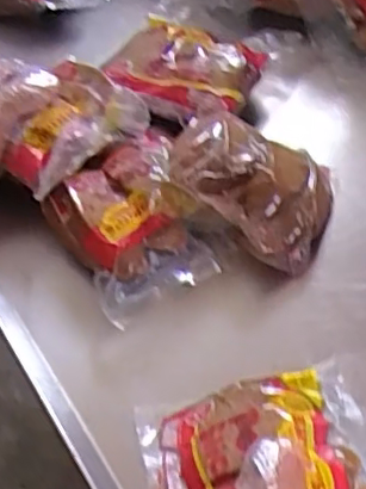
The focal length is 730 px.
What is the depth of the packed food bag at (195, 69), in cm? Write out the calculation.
Edge pixels: (111, 55), (247, 101)
Real size ≈ 12.1 cm
Apparent size = √((247 − 111)² + (101 − 55)²) = 144 px
Depth = focal length × real size ÷ apparent size = 730 × 12.1 ÷ 144 = 61.3 cm
